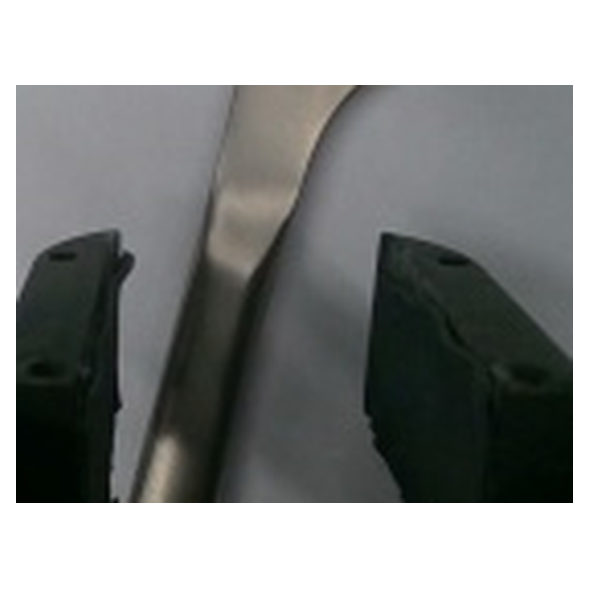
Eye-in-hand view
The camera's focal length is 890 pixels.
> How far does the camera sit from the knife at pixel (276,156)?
11.8 centimetres.
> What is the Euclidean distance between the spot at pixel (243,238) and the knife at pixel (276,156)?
1.2 centimetres.
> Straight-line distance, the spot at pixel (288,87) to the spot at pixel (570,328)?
4.8 centimetres.
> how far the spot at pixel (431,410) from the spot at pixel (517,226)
4.5 centimetres.
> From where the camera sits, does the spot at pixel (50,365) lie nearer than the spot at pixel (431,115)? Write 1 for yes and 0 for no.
1
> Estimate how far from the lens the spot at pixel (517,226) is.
12.1 centimetres.
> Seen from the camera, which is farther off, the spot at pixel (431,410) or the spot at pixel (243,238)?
The spot at pixel (243,238).
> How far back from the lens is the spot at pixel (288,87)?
11.8 centimetres.
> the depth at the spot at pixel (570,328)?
12.1 centimetres.
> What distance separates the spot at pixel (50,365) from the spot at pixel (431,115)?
6.8 centimetres.
